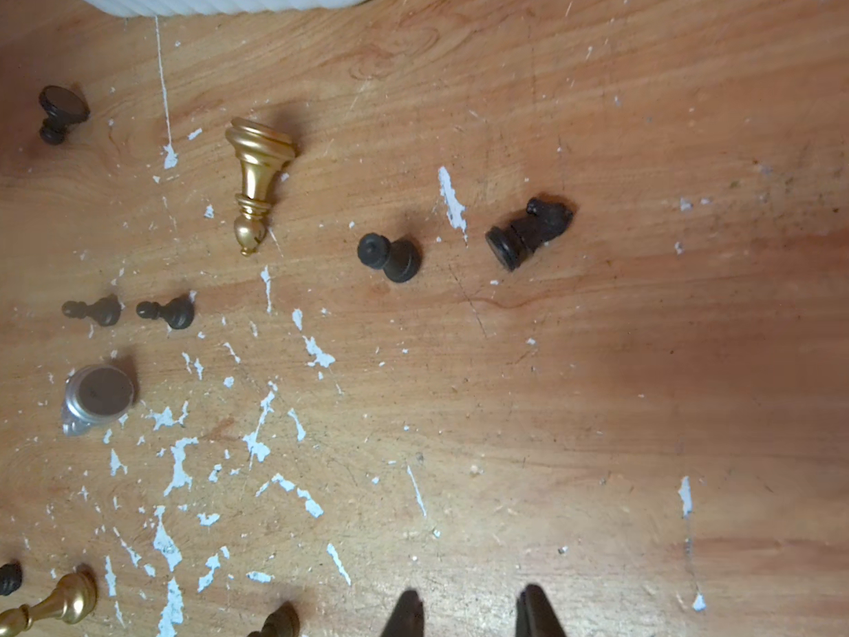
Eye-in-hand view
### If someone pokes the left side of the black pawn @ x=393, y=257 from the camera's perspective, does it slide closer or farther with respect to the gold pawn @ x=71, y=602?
farther

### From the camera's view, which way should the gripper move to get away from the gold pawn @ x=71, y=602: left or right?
right

